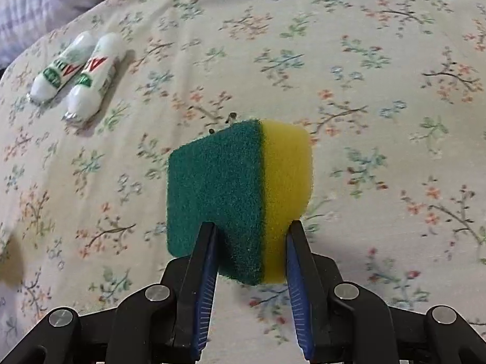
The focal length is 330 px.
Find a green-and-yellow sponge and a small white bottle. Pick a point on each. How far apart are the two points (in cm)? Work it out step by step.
Green-and-yellow sponge: at (245, 179), depth ≈ 11.4 cm
Small white bottle: at (69, 62), depth ≈ 34.1 cm
Offset in the image plane ≈ 24.9 cm
Depth offset = 34.1 − 11.4 = 22.7 cm
Distance = √(offset in the image plane² + depth offset²) = √(24.9² + 22.7²) = 33.7 cm
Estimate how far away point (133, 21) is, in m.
0.374
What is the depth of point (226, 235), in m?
0.116
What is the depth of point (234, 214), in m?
0.115
